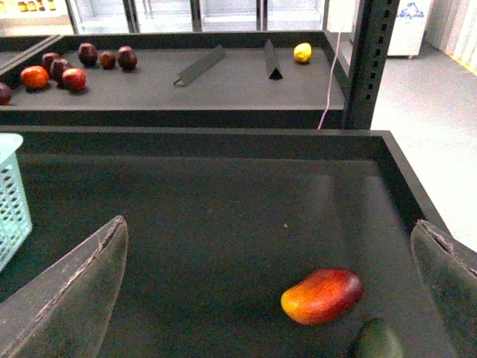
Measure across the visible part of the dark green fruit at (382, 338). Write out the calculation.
Actual size ~ 4.9 cm
Endpoints: (356, 338), (398, 338)
Size in pixels = 398 - 356 = 42 px
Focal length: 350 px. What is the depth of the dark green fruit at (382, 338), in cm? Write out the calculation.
Depth = focal length * actual size / size in pixels = 350 * 4.9 / 42 = 40.8 cm
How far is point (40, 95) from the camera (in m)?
1.144
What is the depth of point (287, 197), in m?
0.718
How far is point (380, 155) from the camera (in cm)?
78.0
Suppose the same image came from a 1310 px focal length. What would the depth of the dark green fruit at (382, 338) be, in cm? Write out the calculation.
Depth = focal length * actual size / size in pixels = 1310 * 4.9 / 42 = 152.8 cm
